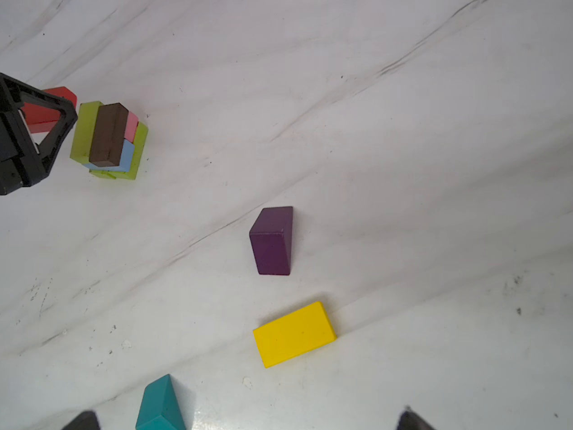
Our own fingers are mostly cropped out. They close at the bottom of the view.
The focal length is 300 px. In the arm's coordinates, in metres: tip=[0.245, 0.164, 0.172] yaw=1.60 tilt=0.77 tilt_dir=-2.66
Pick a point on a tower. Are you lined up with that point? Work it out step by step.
Tower: at (111, 139)
Where the gripper would land if lowered vertically: (323, 365)
Gap right in the image ≈ -0.192 m
Gap up in the image ≈ 0.205 m
Image right, in the arm's axes = (cos(yaw), sin(yaw)) = (cos(1.60), sin(1.60)) = (-0.029, 1.000)
Image up, in the arm's axes = (-sin(yaw), cos(yaw)) = (-1.000, -0.029)
Move = gap right · image right + gap up · image up = -0.192 · (-0.029, 1.000) + 0.205 · (-1.000, -0.029) = (-0.199, -0.198) m
Goal = tip + move = (0.245, 0.164) + (-0.199, -0.198) = (0.046, -0.034) m
Length of the move = √((-0.199)² + (-0.198)²) = 0.281 m
Lined up (within 0.02 m)? 0.281 ≥ 0.02, so no
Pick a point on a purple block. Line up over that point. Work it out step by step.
Purple block: at (271, 241)
Where the gripper would land if lowered vertically: (323, 365)
Gap right in the image ≈ -0.030 m
Gap up in the image ≈ 0.092 m
Image right, in the arm's axes = (cos(yaw), sin(yaw)) = (cos(1.60), sin(1.60)) = (-0.029, 1.000)
Image up, in the arm's axes = (-sin(yaw), cos(yaw)) = (-1.000, -0.029)
Move = gap right · image right + gap up · image up = -0.030 · (-0.029, 1.000) + 0.092 · (-1.000, -0.029) = (-0.091, -0.033) m
Goal = tip + move = (0.245, 0.164) + (-0.091, -0.033) = (0.154, 0.131) m
Length of the move = √((-0.091)² + (-0.033)²) = 0.097 m
Lined up already (within 0.02 m)? 0.097 ≥ 0.02, so no
